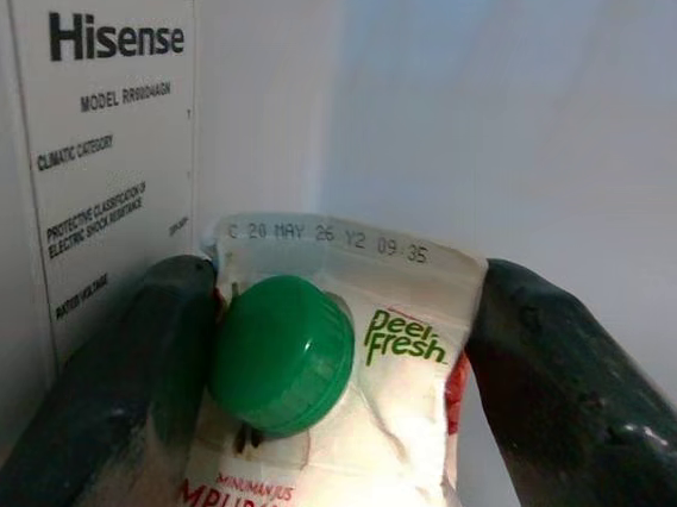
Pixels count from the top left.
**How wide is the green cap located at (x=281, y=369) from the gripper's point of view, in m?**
0.023 m or so.

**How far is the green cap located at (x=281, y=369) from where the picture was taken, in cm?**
The depth is 7.6 cm.

